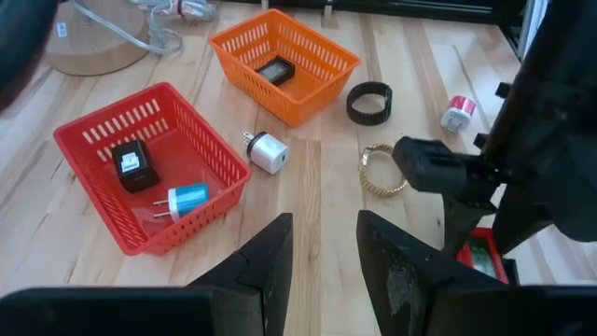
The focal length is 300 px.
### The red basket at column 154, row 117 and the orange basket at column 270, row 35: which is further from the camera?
the orange basket

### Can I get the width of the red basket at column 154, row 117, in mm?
113 millimeters

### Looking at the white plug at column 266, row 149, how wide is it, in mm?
47 millimeters

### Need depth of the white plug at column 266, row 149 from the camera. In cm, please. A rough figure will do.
31 centimeters

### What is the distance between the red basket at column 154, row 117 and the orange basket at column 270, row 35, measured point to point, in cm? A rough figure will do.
20 centimeters

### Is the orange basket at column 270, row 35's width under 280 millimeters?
yes

